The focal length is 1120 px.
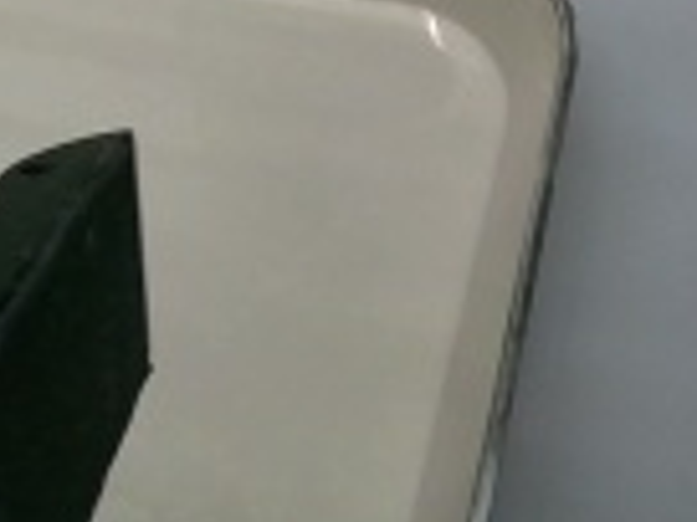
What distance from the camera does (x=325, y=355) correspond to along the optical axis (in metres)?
0.151

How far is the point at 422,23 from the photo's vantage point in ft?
0.586

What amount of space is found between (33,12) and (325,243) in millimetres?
68

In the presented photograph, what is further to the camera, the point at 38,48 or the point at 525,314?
the point at 38,48

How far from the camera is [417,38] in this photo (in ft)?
0.584

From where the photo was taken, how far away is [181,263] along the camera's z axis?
16.0cm

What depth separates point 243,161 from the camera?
0.551 feet

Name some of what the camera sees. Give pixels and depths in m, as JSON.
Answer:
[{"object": "dish", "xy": [284, 237], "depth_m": 0.161}]

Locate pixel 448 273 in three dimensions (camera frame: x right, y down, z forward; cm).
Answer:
(1.4, 0.1, 15.6)

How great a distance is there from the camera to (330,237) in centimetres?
16.0

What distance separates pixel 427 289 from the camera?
155 millimetres

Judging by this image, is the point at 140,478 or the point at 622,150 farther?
the point at 622,150

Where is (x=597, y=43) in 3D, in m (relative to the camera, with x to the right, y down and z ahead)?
(0.040, -0.035, 0.177)

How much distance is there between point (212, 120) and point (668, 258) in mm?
71

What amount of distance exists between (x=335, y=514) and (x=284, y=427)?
13mm

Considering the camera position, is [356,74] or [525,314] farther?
[356,74]

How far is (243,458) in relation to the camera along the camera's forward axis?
0.473 feet
